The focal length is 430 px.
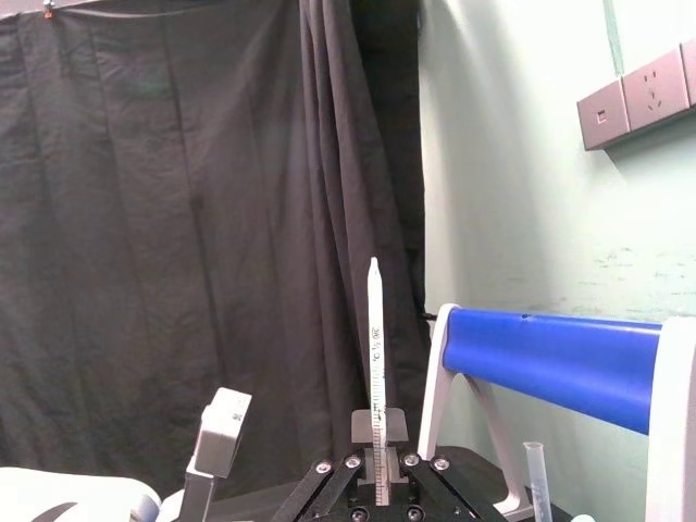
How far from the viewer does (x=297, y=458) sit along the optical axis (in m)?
1.160

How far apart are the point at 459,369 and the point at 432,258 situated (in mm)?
907

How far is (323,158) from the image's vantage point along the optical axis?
3.281ft

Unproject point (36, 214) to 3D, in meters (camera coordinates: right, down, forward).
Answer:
(-0.863, -0.146, 1.159)

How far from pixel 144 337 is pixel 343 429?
1.959ft

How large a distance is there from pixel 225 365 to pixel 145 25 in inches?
38.03

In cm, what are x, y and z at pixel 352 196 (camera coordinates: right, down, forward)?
(0.1, -15.4, 92.3)

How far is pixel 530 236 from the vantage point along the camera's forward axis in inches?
36.60

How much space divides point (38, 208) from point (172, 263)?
0.397 meters

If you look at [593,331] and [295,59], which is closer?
[593,331]

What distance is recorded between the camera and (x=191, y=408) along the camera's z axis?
1.159m

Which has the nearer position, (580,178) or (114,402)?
(580,178)

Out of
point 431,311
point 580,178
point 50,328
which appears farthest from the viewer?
point 431,311

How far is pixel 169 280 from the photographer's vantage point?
3.820 ft

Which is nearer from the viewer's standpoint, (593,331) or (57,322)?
(593,331)

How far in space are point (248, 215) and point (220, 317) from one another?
28.7 cm

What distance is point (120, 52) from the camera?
3.845 feet

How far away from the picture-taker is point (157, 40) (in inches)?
46.28

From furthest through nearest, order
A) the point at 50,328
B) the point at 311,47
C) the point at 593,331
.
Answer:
1. the point at 50,328
2. the point at 311,47
3. the point at 593,331

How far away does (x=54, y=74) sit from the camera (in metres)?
1.170

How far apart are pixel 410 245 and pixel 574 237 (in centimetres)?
46.7

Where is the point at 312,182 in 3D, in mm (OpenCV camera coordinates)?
(-98, -213, 1065)

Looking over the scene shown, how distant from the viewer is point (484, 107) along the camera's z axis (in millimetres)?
1023
